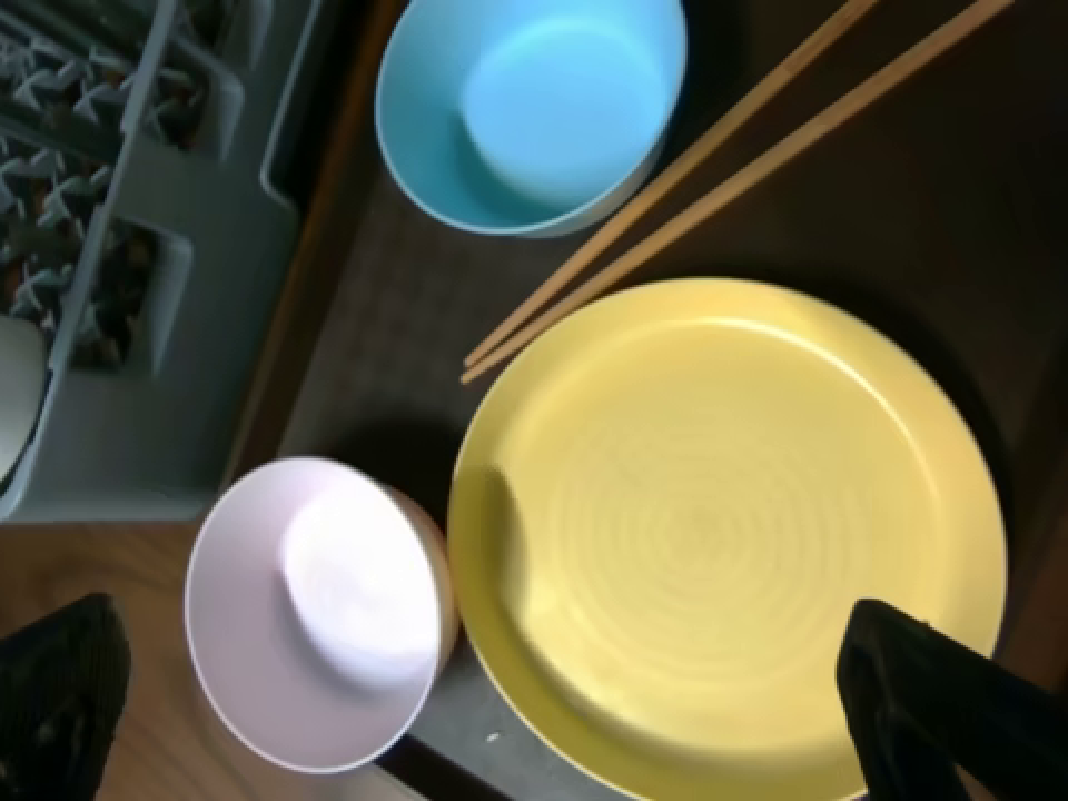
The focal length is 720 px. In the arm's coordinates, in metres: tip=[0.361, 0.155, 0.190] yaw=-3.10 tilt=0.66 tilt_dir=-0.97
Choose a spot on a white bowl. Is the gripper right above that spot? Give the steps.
White bowl: pixel (319, 610)
Going straight down, the gripper lands at: (671, 544)
Offset right in the picture ≈ -0.157 m
Offset up in the picture ≈ -0.037 m
Picture right, in the arm's axes = (cos(yaw), sin(yaw)) = (cos(-3.10), sin(-3.10)) = (-0.999, -0.042)
Picture up, in the arm's axes = (-sin(yaw), cos(yaw)) = (0.042, -0.999)
Move = offset right × picture right + offset up × picture up = -0.157 × (-0.999, -0.042) + (-0.037) × (0.042, -0.999) = (0.155, 0.044) m
Goal = tip + move = (0.361, 0.155) + (0.155, 0.044) = (0.516, 0.199) m
Length of the move = √(0.155² + 0.044²) = 0.161 m
Lined up (within 0.02 m)? 0.161 ≥ 0.02, so no
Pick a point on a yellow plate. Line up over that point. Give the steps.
Yellow plate: pixel (726, 477)
Going straight down, the gripper lands at: (671, 544)
Offset right in the picture ≈ 0.021 m
Offset up in the picture ≈ 0.025 m
Picture right, in the arm's axes = (cos(yaw), sin(yaw)) = (cos(-3.10), sin(-3.10)) = (-0.999, -0.042)
Picture up, in the arm's axes = (-sin(yaw), cos(yaw)) = (0.042, -0.999)
Move = offset right × picture right + offset up × picture up = 0.021 × (-0.999, -0.042) + 0.025 × (0.042, -0.999) = (-0.020, -0.026) m
Goal = tip + move = (0.361, 0.155) + (-0.020, -0.026) = (0.341, 0.129) m
Length of the move = √((-0.020)² + (-0.026)²) = 0.033 m
Already lined up (within 0.02 m)? 0.033 ≥ 0.02, so no
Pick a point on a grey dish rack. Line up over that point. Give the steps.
Grey dish rack: pixel (156, 163)
Going straight down, the gripper lands at: (671, 544)
Offset right in the picture ≈ -0.179 m
Offset up in the picture ≈ 0.145 m
Picture right, in the arm's axes = (cos(yaw), sin(yaw)) = (cos(-3.10), sin(-3.10)) = (-0.999, -0.042)
Picture up, in the arm's axes = (-sin(yaw), cos(yaw)) = (0.042, -0.999)
Move = offset right × picture right + offset up × picture up = -0.179 × (-0.999, -0.042) + 0.145 × (0.042, -0.999) = (0.185, -0.137) m
Goal = tip + move = (0.361, 0.155) + (0.185, -0.137) = (0.546, 0.018) m
Length of the move = √(0.185² + (-0.137)²) = 0.230 m
Already lined up (within 0.02 m)? 0.230 ≥ 0.02, so no
